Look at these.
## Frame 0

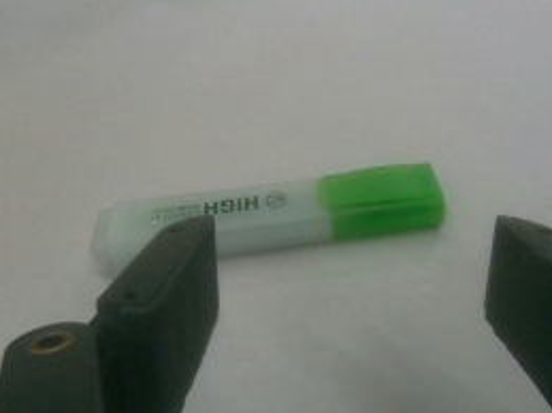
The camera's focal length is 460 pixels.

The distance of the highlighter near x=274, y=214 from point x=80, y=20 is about 0.220 metres.
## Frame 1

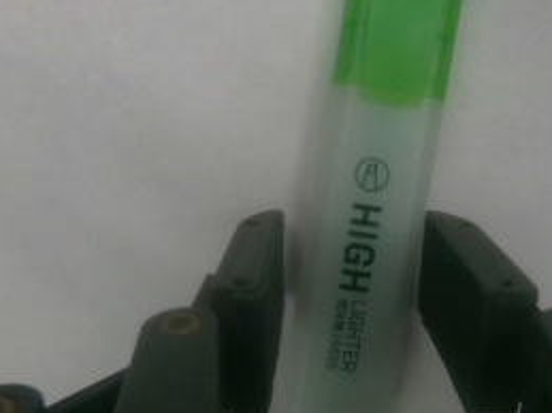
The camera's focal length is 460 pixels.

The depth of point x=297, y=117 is 0.116 metres.
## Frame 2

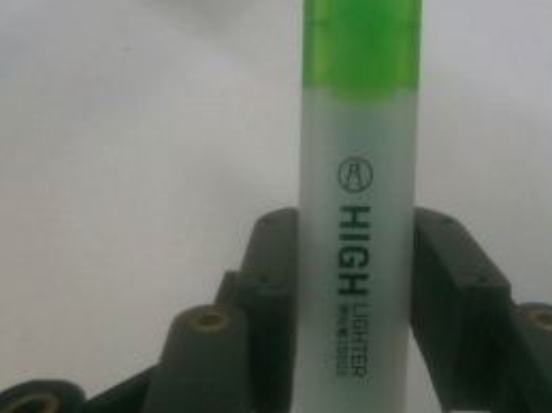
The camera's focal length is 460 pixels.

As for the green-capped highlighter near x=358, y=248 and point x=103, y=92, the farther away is point x=103, y=92.
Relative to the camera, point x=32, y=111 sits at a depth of 0.243 metres.
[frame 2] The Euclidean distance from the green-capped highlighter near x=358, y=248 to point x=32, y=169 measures 0.194 metres.
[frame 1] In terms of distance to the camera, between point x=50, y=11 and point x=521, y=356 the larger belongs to point x=50, y=11.
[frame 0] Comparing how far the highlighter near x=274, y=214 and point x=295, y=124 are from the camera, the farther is point x=295, y=124.
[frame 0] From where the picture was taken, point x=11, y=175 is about 0.219 metres away.
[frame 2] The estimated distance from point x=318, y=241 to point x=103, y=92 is 0.193 metres.
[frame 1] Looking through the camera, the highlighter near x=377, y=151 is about 0.087 metres away.
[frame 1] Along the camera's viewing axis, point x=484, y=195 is 0.113 metres out.
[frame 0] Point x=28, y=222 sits 0.198 metres from the camera.
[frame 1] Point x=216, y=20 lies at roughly 0.114 metres from the camera.
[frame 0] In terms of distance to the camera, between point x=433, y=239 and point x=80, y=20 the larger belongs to point x=80, y=20.
